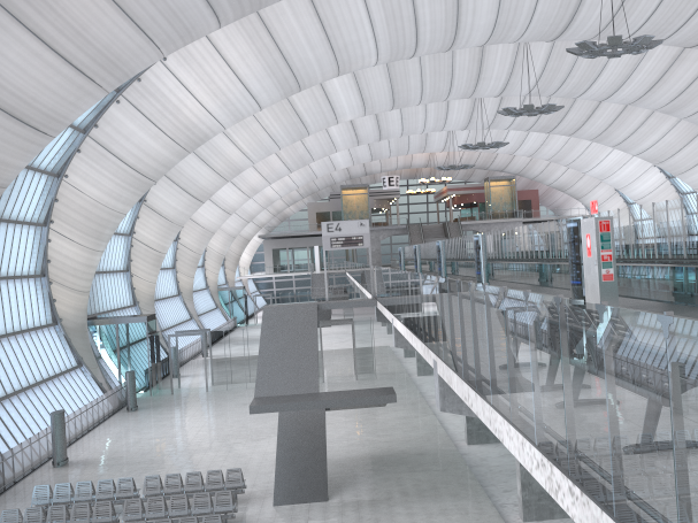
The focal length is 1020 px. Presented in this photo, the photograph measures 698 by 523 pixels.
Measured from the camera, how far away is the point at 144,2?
2850cm

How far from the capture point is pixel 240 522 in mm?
25700

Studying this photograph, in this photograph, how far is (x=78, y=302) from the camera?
49165 mm

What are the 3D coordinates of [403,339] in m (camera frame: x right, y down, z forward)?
(1.26, 1.81, 23.71)

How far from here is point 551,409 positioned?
6274 mm

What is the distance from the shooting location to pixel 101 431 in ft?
139

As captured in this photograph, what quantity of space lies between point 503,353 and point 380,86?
57.4 m

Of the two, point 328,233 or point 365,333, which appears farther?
point 365,333

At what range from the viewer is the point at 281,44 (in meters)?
45.0

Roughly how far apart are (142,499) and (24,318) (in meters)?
18.3

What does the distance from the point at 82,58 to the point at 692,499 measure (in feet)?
90.7

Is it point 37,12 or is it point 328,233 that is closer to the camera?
point 37,12

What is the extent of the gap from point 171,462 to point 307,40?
2016cm

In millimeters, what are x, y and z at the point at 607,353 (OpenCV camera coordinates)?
(1248, 445, 4845)

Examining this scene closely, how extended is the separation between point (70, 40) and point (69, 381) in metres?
21.7

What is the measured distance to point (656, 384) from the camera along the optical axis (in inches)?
162

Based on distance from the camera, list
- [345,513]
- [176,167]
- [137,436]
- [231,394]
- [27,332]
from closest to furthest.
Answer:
1. [345,513]
2. [137,436]
3. [27,332]
4. [231,394]
5. [176,167]

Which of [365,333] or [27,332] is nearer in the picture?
[27,332]

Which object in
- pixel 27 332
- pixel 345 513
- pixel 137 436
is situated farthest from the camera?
pixel 27 332

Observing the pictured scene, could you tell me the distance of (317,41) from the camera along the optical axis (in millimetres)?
45747

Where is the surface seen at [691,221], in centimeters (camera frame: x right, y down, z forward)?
(717, -84, 2081)

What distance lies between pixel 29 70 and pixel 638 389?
26.5 metres

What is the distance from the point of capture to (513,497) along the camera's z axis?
26.2m
